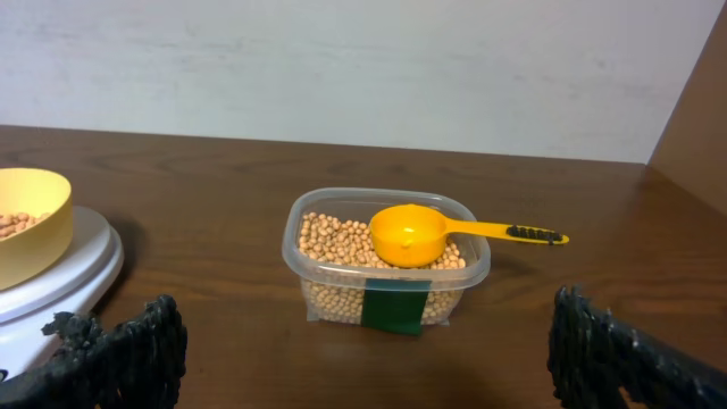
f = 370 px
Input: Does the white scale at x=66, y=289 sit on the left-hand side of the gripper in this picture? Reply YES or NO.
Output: YES.
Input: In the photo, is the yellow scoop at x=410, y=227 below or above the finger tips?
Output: Above.
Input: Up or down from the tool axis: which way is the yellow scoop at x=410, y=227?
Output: down
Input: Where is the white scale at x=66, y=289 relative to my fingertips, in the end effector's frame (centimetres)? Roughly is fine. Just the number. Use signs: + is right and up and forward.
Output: (-22, -10, 15)
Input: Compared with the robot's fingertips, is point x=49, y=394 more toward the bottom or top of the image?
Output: Bottom.
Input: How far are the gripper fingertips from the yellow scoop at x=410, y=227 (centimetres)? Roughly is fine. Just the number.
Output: 21
